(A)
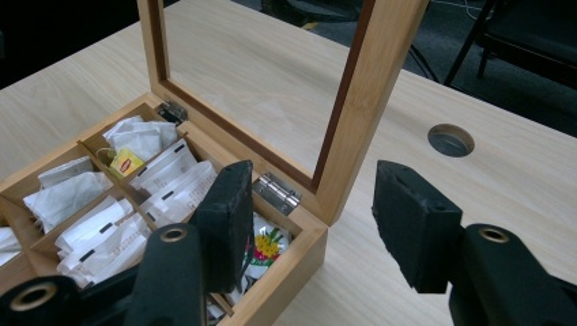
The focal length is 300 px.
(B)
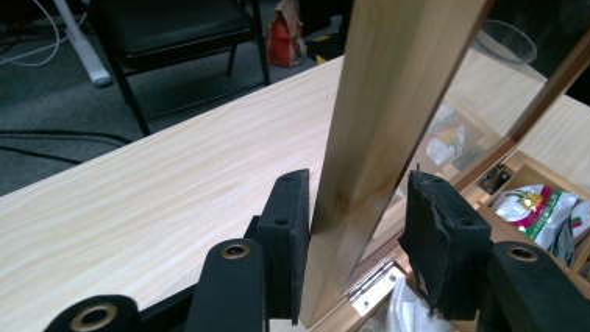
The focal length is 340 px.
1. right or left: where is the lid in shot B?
right
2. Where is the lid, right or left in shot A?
right
